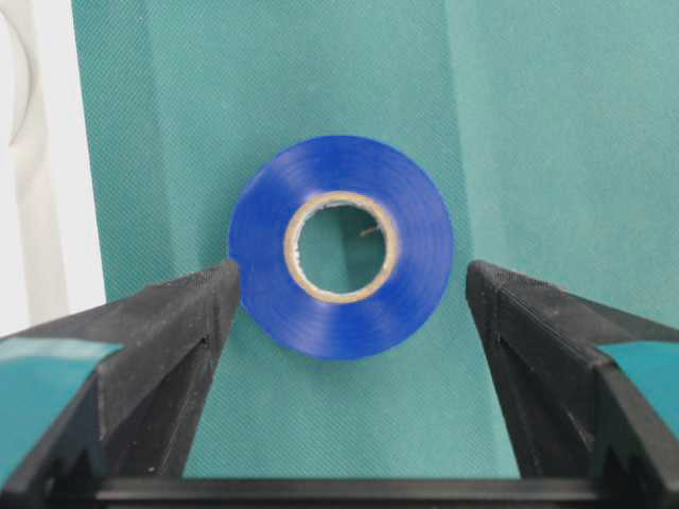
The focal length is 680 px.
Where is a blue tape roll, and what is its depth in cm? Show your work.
Location: (324, 329)
Edge pixels: (314, 139), (371, 355)
Apparent size = sqrt((371 - 314)^2 + (355 - 139)^2) = 223 px
Real size: about 7.3 cm
Depth = focal length * real size / apparent size = 680 * 7.3 / 223 = 22.3 cm
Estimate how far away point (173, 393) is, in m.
0.14
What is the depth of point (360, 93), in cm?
24.4
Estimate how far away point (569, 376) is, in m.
0.10
